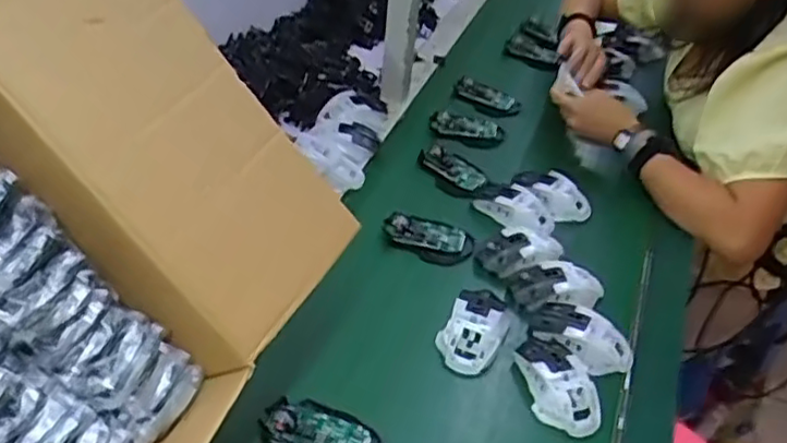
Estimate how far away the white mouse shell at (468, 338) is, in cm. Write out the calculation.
Endpoints: (494, 293), (451, 370)
Actual span ≈ 9.7 cm
Apparent span = √((494 - 451)² + (370 - 293)²) = 88 px
Focal length ≈ 720 px
Depth = focal length × actual span / apparent span = 720 × 9.7 / 88 = 79.4 cm
